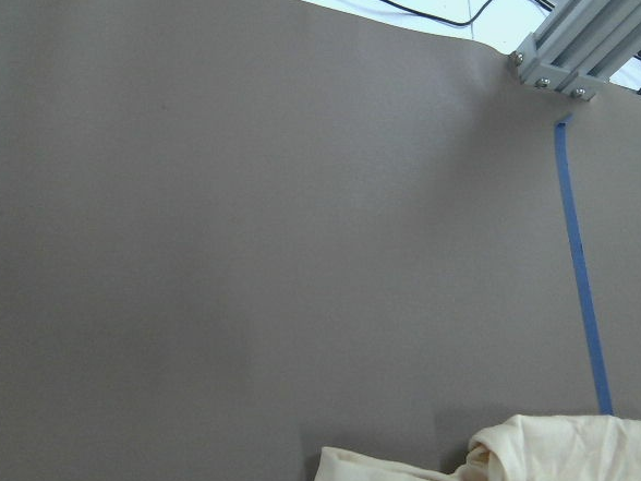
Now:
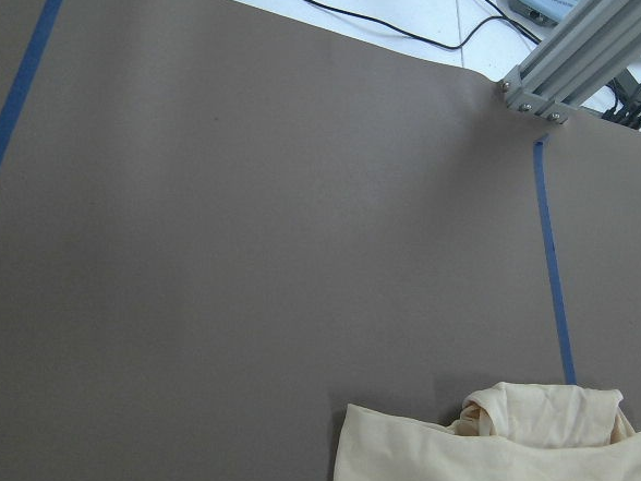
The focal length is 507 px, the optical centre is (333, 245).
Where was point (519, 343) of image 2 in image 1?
[540, 365]
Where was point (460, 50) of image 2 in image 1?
[470, 26]
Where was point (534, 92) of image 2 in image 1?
[553, 63]
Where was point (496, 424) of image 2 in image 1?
[509, 471]
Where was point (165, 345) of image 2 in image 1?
[90, 385]
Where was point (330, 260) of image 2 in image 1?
[304, 271]
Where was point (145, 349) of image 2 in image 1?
[65, 391]
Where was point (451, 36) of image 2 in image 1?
[460, 11]
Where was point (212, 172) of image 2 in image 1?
[159, 171]
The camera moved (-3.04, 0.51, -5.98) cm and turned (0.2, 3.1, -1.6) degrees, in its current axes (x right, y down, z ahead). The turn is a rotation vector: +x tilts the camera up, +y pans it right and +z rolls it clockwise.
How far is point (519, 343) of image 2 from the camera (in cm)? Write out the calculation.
In image 1: (540, 365)
Lens distortion: small
Corrected for the turn = (540, 365) rotated by (-0.2, -3.1, 1.6) degrees = (505, 370)
Shift in y = 370 - 343 = 27 px
Pixels from centre = 370 - 245 = 125 px
Depth = (focal length * move down - pixels from centre * move ahead) / shift = (507 * 0.51 - 125 * (-5.98)) / 27 = (258.57 - (-747.5)) / 27 = 1006.07 / 27 = 37.3 cm
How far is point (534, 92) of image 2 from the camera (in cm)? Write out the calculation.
In image 1: (553, 63)
Lens distortion: small
Corrected for the turn = (553, 63) rotated by (-0.2, -3.1, 1.6) degrees = (526, 75)
Shift in y = 75 - 92 = -17 px
Pixels from centre = 75 - 245 = -170 px
Depth = (focal length * move down - pixels from centre * move ahead) / shift = (507 * 0.51 - (-170) * (-5.98)) / (-17) = (258.57 - 1016.6) / (-17) = -758.03 / (-17) = 44.6 cm
